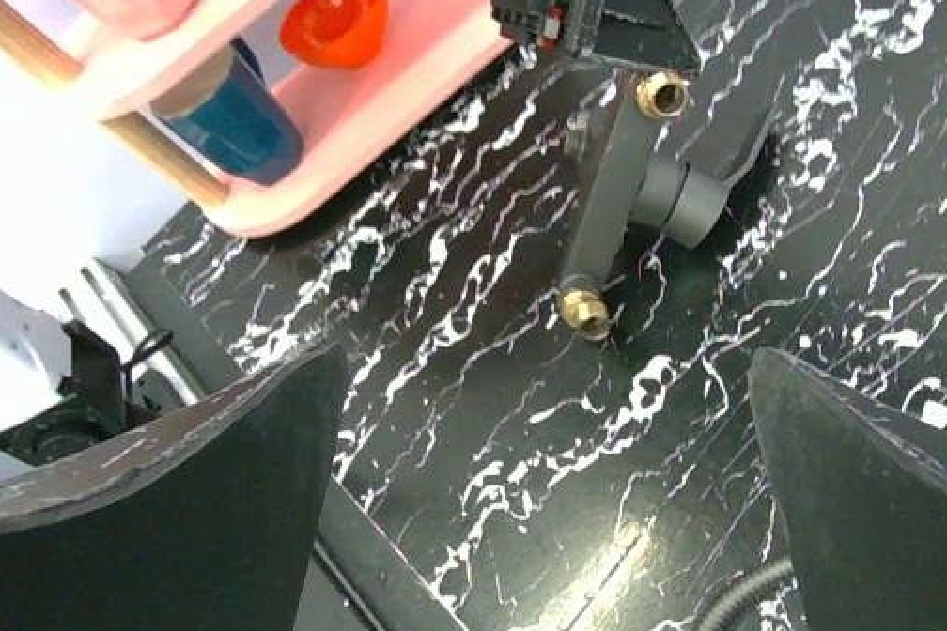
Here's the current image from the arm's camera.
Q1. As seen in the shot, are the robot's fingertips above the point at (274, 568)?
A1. Yes.

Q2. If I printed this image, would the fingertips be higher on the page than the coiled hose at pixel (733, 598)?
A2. Yes.

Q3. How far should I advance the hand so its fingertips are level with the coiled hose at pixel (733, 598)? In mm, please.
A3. 27 millimetres.

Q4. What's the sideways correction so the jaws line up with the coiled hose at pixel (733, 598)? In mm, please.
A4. 98 millimetres to the right.

